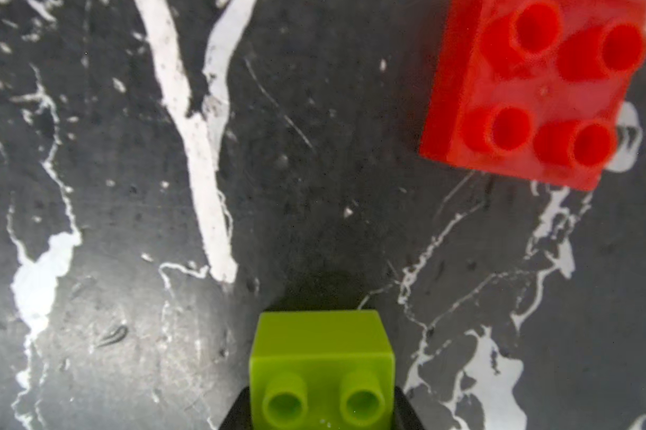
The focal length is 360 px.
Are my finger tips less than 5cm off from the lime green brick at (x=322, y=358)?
yes
